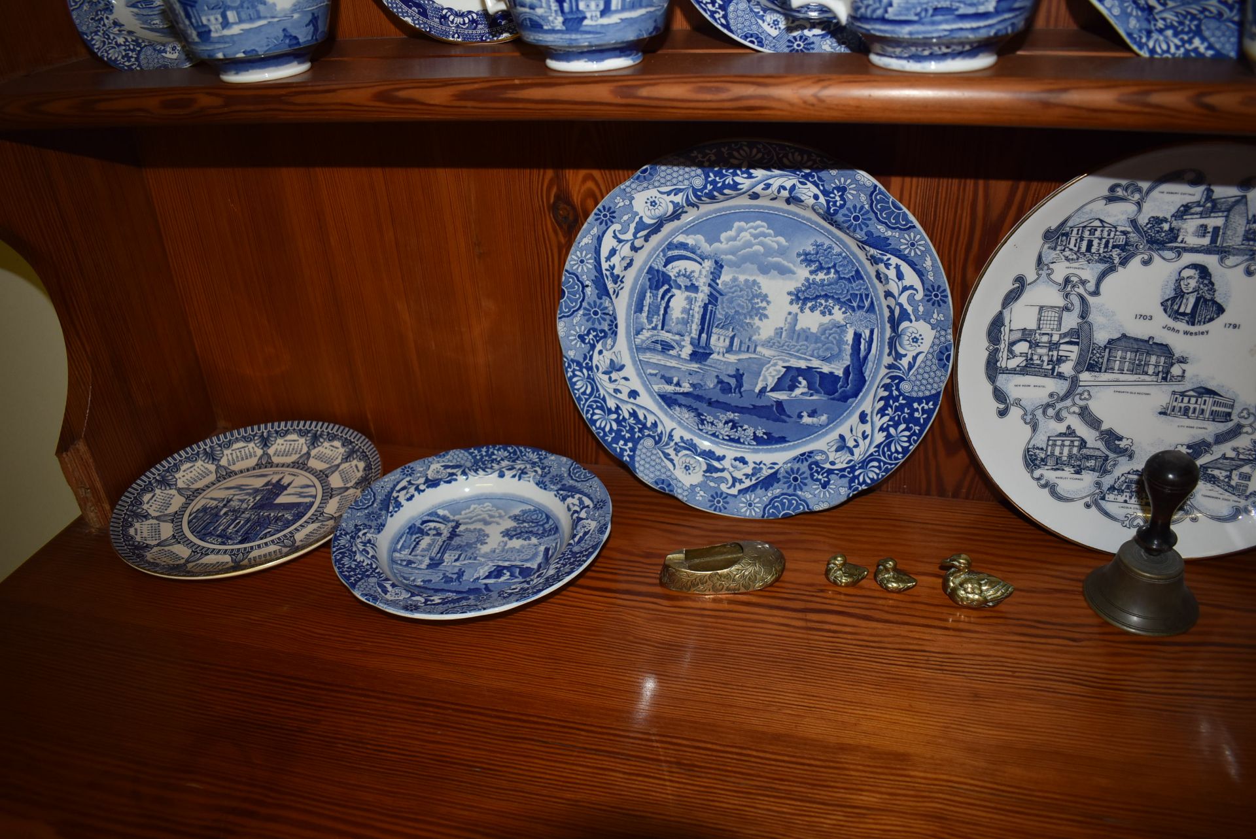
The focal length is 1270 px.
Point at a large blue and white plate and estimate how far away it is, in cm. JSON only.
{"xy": [753, 329], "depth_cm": 78.6}
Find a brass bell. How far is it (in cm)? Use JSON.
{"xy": [1151, 559], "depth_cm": 71.5}
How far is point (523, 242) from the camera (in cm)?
80.9
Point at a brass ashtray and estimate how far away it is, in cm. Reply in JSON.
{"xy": [722, 568], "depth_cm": 76.1}
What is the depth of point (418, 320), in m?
0.859
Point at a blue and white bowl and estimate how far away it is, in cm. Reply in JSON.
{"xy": [472, 531], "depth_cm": 81.6}
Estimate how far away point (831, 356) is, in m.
0.778
